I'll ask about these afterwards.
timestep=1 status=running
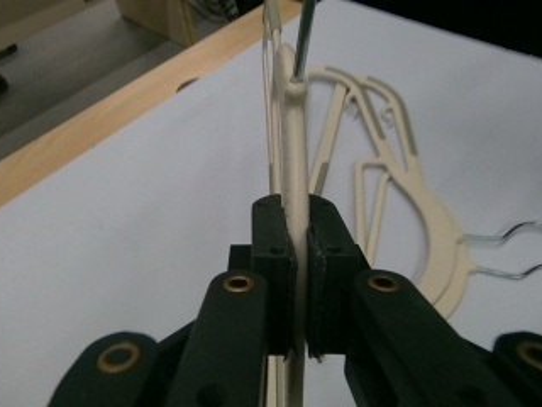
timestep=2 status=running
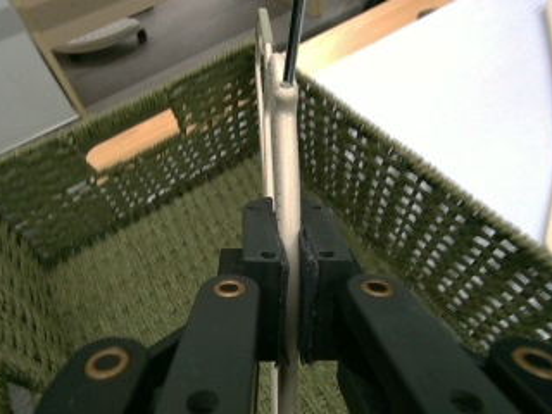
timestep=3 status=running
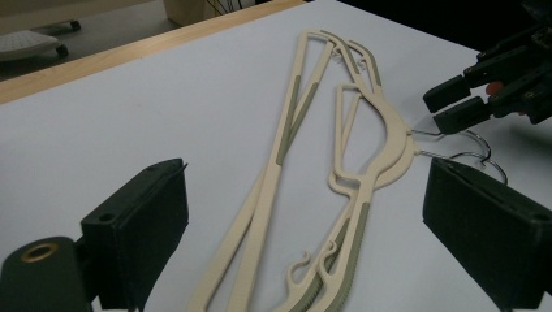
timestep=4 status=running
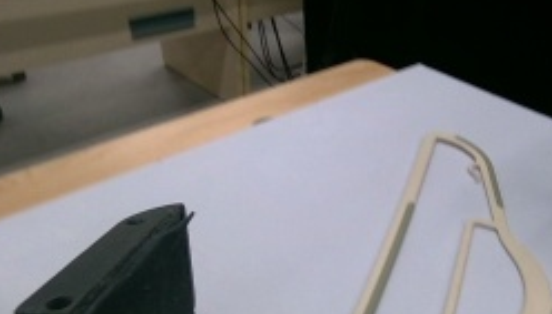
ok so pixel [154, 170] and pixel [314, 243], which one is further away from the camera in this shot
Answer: Pixel [154, 170]
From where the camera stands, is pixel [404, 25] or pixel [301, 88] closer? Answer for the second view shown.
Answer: Pixel [301, 88]
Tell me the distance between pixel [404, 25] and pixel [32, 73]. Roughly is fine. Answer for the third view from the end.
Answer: ~1165mm
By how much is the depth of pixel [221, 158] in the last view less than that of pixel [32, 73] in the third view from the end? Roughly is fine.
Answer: 686mm
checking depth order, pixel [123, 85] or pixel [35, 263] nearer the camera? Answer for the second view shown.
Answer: Pixel [35, 263]
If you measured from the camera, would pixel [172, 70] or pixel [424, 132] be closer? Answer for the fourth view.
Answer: Pixel [424, 132]
